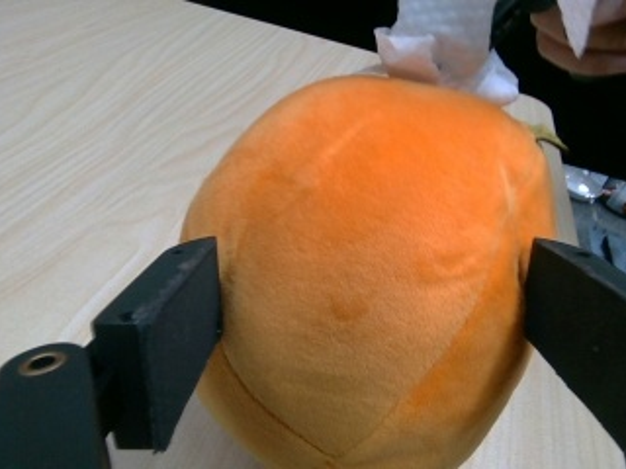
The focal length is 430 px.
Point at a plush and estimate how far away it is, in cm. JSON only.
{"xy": [370, 264], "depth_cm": 8.4}
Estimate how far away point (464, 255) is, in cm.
8.9
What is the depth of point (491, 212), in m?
0.090
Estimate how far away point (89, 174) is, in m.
0.237
